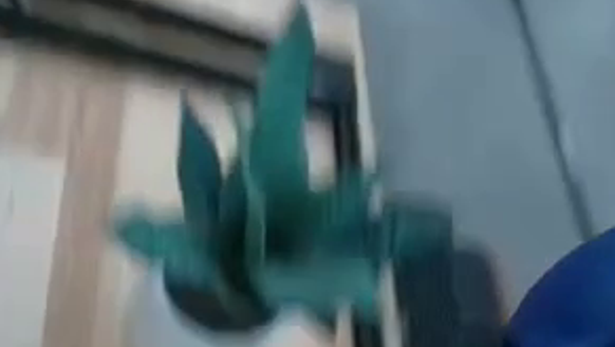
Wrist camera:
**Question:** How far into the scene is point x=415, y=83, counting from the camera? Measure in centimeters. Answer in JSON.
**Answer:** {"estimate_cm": 227.8}

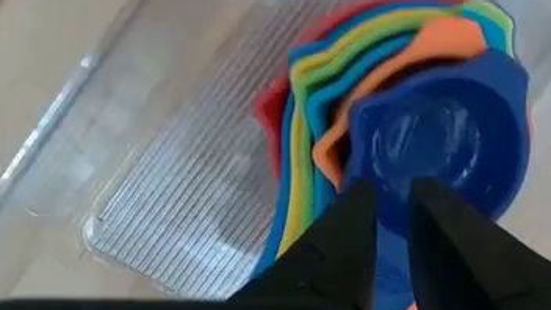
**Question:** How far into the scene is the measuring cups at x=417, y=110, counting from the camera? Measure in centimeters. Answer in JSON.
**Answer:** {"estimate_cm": 13.9}

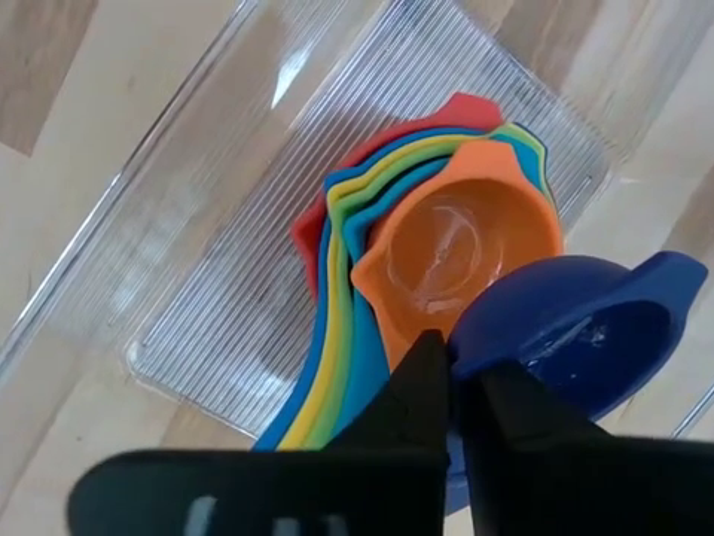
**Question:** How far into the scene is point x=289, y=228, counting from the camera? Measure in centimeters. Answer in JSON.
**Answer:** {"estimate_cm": 20.6}

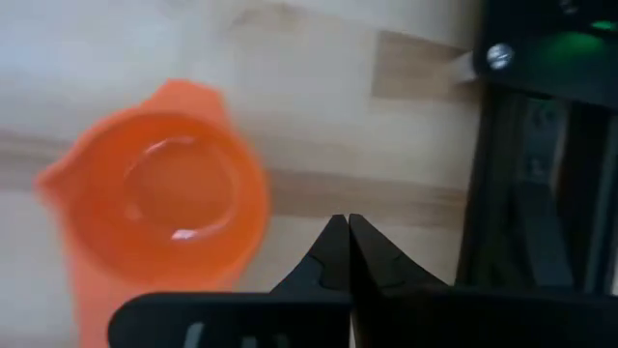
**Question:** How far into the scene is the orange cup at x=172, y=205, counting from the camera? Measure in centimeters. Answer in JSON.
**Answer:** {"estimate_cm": 13.0}

